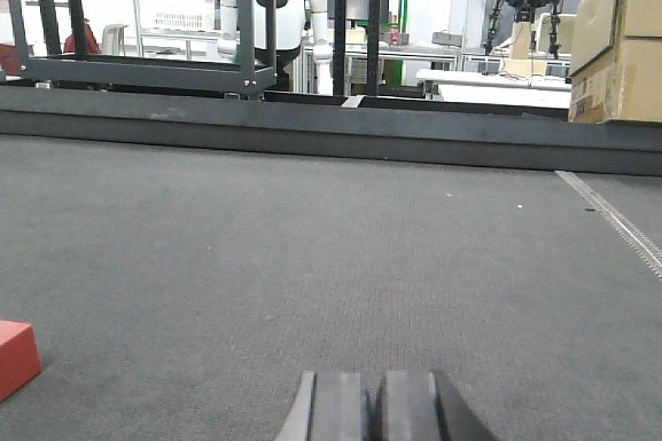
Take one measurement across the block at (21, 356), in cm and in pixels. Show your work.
True size ≈ 3.9 cm
Endpoints: (21, 322), (21, 387)
Size in pixels = 387 - 322 = 65 px
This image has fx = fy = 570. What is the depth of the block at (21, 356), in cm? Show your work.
Depth = focal length * true size / size in pixels = 570 * 3.9 / 65 = 34.2 cm
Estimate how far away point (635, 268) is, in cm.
55.8
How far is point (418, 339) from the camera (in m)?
0.415
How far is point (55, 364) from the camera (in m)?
0.363
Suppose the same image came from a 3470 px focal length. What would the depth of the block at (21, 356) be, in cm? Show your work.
Depth = focal length * true size / size in pixels = 3470 * 3.9 / 65 = 208.2 cm
